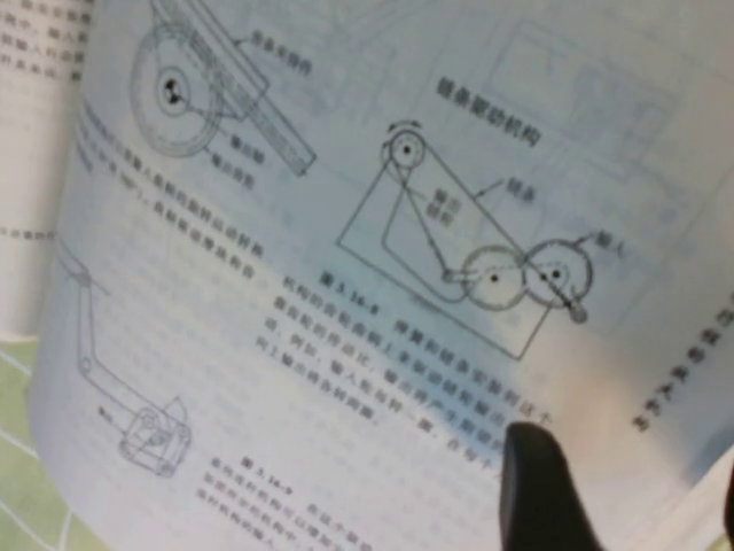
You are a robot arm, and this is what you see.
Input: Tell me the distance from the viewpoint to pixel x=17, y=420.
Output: approximately 29 centimetres
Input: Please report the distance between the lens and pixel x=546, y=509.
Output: approximately 9 centimetres
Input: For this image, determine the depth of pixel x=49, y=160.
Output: approximately 19 centimetres
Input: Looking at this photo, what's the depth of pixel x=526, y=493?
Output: approximately 9 centimetres
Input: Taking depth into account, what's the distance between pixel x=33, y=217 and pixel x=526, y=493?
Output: approximately 16 centimetres
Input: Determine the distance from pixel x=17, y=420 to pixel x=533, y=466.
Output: approximately 26 centimetres
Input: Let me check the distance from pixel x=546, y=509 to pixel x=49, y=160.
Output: approximately 16 centimetres
